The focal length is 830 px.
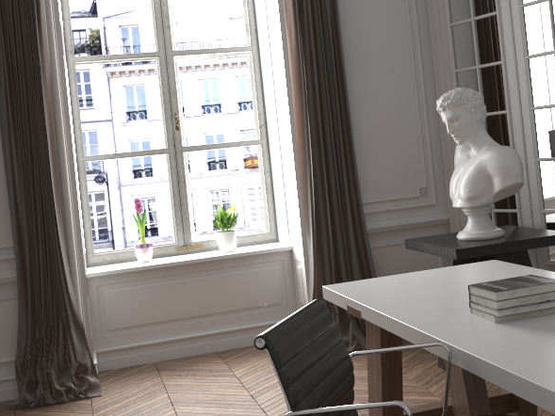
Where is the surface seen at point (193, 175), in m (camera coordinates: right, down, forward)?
(-0.92, -0.36, 9.27)

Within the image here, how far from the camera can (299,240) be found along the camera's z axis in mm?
5990

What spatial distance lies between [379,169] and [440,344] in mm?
3580

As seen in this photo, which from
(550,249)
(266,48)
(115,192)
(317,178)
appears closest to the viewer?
(550,249)

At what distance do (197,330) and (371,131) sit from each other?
191 centimetres

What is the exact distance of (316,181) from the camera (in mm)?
5800

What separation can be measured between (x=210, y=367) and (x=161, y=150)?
5.49 ft

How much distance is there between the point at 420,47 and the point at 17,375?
3547 millimetres

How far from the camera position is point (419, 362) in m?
5.21

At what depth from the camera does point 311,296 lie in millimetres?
5799

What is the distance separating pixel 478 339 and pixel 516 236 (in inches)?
96.2

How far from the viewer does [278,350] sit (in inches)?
86.3

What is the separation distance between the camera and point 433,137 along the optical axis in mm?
6119

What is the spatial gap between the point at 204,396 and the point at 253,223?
4.45 meters

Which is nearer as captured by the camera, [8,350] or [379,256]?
[8,350]

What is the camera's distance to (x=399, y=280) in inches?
150

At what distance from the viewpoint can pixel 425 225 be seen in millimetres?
6091

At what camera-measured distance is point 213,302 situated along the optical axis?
6.14 metres

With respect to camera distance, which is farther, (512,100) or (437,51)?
(437,51)

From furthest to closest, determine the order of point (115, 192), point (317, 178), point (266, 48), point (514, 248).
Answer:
point (115, 192)
point (266, 48)
point (317, 178)
point (514, 248)

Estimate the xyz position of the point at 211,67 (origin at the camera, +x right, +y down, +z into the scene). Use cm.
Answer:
(-73, -157, 924)

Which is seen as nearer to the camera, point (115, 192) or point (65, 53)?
point (65, 53)

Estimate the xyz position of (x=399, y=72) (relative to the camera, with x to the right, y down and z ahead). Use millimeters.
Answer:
(894, -994, 6038)
